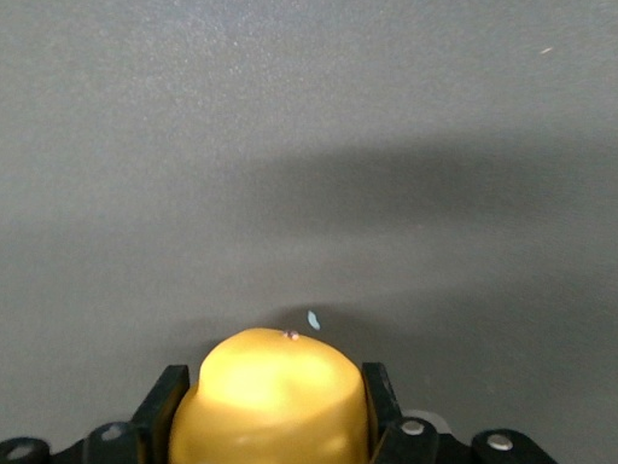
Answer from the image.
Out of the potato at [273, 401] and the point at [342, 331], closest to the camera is the potato at [273, 401].
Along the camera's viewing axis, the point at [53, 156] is 16.2 centimetres out.
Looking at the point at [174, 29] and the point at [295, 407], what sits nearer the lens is the point at [295, 407].
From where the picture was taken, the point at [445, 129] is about 15.2 centimetres away.
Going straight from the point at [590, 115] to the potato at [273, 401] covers 13.2 centimetres.
